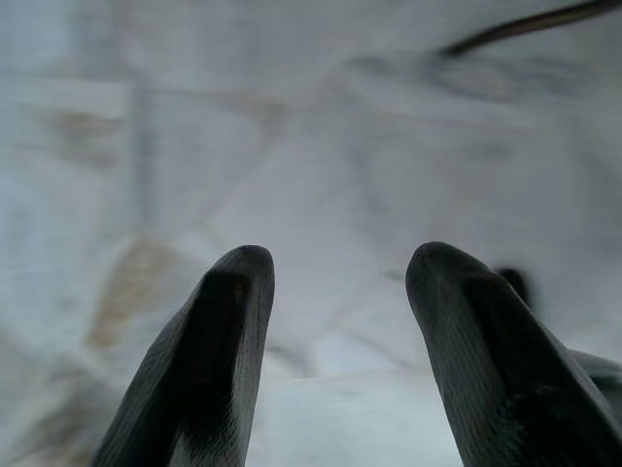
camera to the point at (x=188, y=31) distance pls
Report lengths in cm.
86 centimeters
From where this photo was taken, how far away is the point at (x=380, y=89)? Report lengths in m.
0.81 meters
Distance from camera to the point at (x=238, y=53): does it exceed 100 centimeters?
no
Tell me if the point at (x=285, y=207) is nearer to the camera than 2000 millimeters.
yes
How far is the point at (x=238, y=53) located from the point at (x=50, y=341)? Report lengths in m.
0.78 meters
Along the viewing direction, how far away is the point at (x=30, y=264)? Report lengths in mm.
937 millimeters
